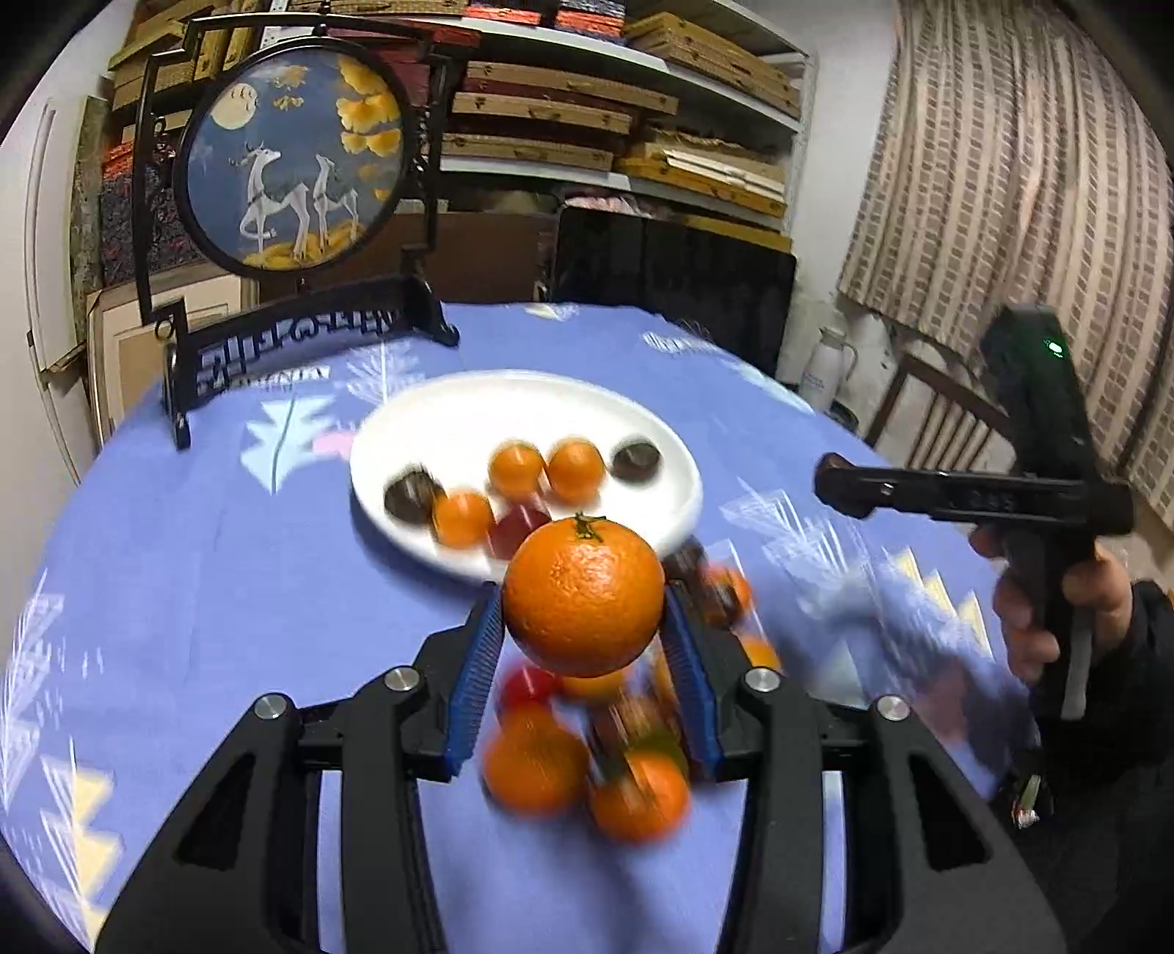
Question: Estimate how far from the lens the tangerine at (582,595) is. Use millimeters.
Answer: About 104 millimeters from the camera.

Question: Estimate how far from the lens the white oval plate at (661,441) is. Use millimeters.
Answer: About 382 millimeters from the camera.

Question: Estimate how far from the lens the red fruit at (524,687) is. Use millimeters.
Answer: About 189 millimeters from the camera.

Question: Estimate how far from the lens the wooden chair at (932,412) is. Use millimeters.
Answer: About 703 millimeters from the camera.

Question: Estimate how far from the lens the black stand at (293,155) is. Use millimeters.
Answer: About 321 millimeters from the camera.

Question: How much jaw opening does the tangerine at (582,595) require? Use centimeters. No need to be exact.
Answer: Somewhere near 4 centimeters.

